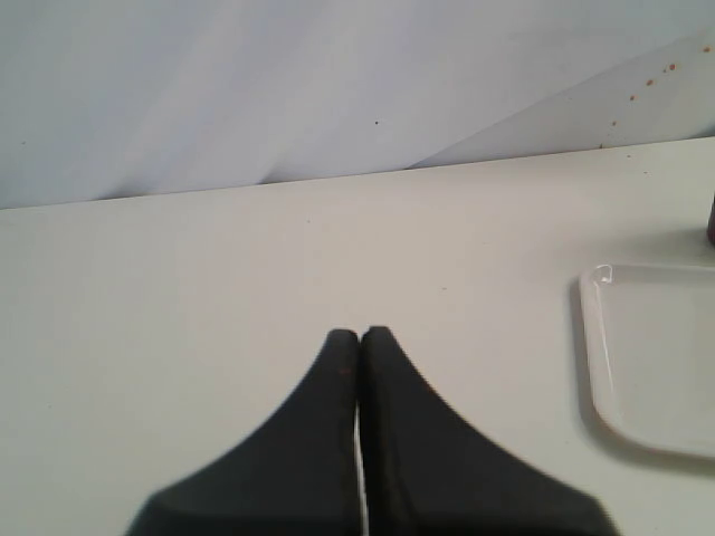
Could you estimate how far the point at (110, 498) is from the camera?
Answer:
About 33.1 centimeters
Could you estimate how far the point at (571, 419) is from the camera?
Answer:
About 34.4 centimeters
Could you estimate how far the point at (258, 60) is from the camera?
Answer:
About 63.9 centimeters
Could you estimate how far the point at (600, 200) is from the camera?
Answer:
About 58.7 centimeters
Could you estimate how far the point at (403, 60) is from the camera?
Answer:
About 63.8 centimeters
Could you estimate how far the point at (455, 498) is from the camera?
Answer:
About 6.0 centimeters
